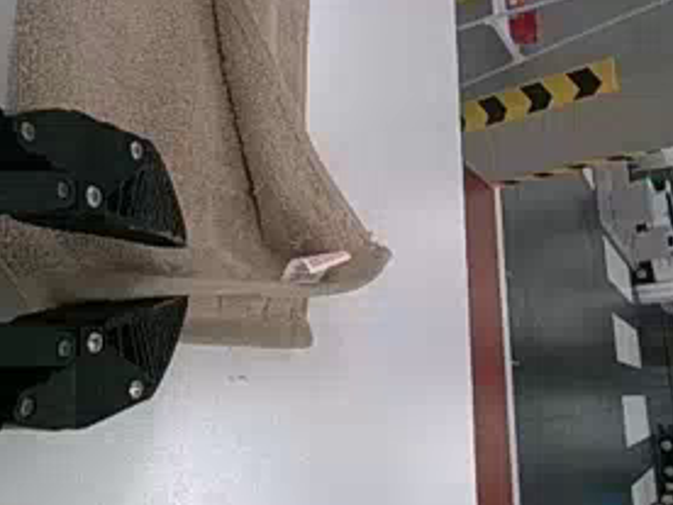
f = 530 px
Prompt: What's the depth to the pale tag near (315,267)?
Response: Roughly 9.6 inches from the viewpoint.

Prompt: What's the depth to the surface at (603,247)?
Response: Roughly 239.9 inches from the viewpoint.

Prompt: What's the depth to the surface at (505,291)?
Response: Roughly 122.1 inches from the viewpoint.

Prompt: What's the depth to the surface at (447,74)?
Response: Roughly 20.4 inches from the viewpoint.

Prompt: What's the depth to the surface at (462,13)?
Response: Roughly 95.7 inches from the viewpoint.

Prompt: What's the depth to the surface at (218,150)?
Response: Roughly 9.8 inches from the viewpoint.

